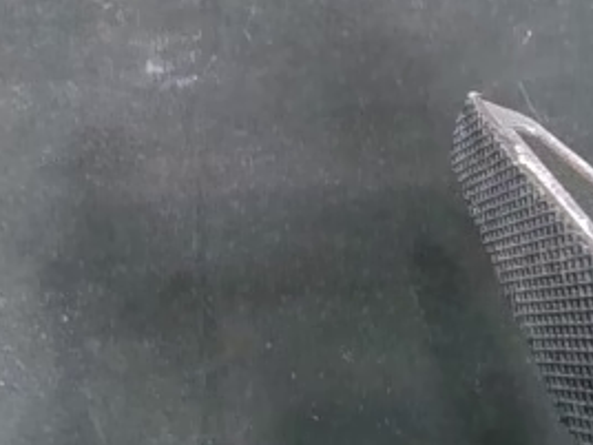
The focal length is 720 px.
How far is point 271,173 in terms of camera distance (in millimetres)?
207

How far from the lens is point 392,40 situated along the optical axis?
0.228 meters

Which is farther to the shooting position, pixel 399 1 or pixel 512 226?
pixel 399 1

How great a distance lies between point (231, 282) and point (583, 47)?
0.132m

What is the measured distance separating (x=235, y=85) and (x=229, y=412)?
0.094 m

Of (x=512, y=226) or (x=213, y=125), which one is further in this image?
(x=213, y=125)

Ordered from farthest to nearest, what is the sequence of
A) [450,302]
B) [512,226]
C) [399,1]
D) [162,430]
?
[399,1]
[450,302]
[162,430]
[512,226]

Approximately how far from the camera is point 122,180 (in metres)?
0.199

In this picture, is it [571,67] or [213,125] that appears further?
[571,67]

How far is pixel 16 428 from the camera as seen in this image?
174 mm

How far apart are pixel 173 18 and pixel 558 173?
0.476ft

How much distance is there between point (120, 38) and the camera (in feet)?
0.700

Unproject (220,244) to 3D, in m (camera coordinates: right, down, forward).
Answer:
(-0.021, 0.006, 0.198)

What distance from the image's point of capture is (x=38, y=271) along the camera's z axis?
0.187 meters

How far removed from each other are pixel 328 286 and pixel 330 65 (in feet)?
0.225

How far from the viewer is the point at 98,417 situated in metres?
0.179

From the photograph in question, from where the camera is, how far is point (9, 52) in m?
0.206

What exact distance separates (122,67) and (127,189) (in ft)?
0.132

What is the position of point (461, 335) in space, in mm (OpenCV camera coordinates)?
(41, 28, 201)

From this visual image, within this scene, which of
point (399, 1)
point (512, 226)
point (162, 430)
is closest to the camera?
point (512, 226)

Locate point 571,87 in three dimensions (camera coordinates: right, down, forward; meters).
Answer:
(0.079, -0.041, 0.232)

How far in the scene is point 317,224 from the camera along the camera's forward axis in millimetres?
205
